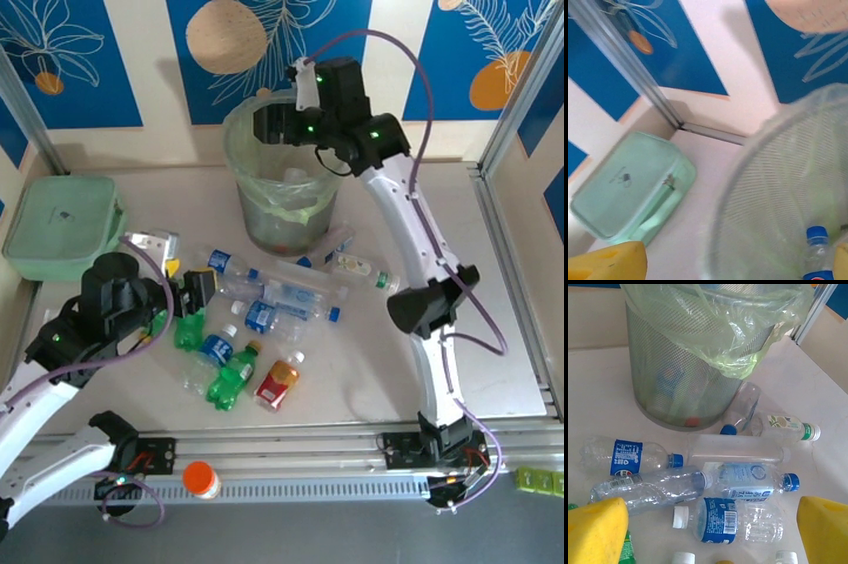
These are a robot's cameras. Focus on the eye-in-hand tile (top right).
I'm curious how wide the mint-green box @ <631, 184> is. I need it in millimeters. A rough figure will do. 252
Next: the bin @ <744, 202> or the mint-green box @ <631, 184>, which is closer to the camera? bin
